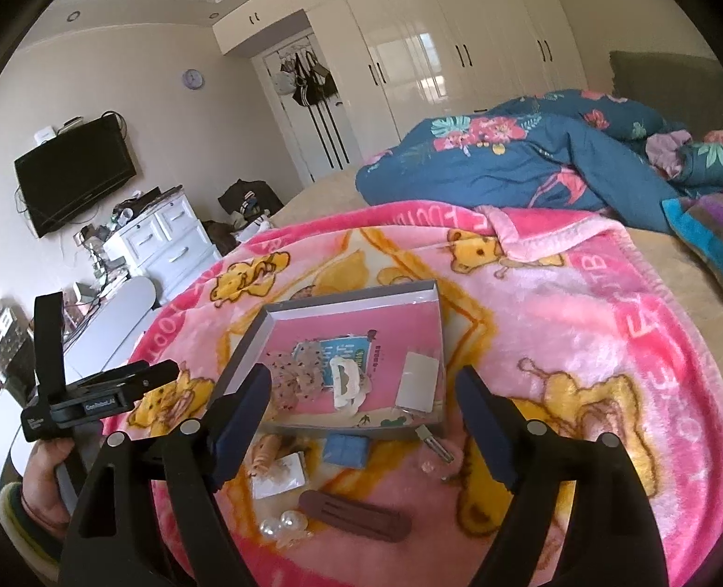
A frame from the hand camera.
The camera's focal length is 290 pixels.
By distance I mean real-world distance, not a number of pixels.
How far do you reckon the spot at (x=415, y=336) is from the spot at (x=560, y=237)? Straight line: 0.306 m.
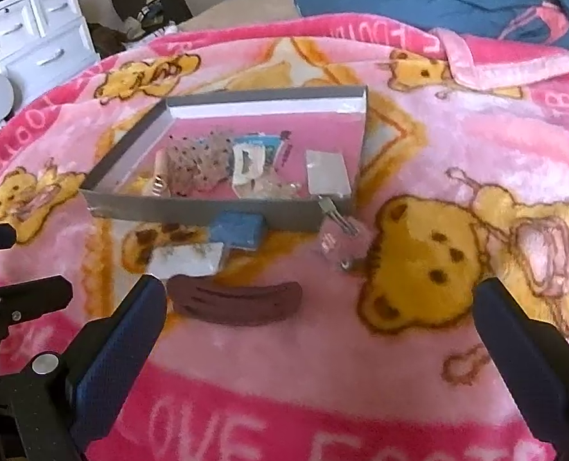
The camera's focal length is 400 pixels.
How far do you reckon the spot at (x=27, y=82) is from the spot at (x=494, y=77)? Straight line: 1.591 m.
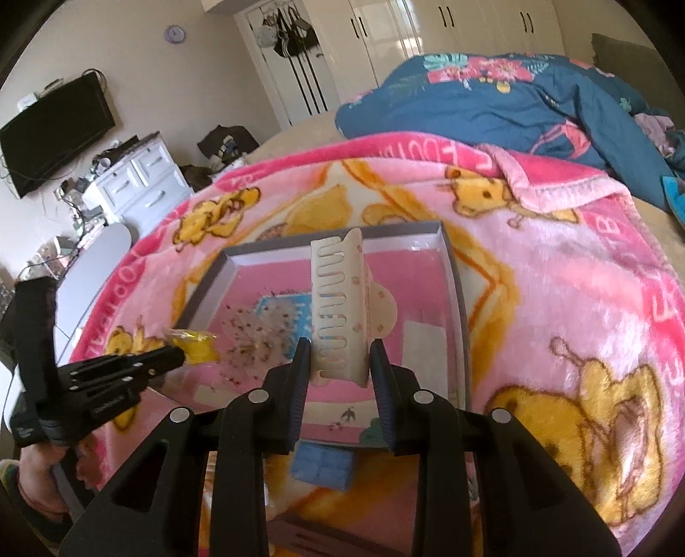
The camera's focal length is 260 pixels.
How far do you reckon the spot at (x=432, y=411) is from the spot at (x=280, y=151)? Straight line: 1.003 m.
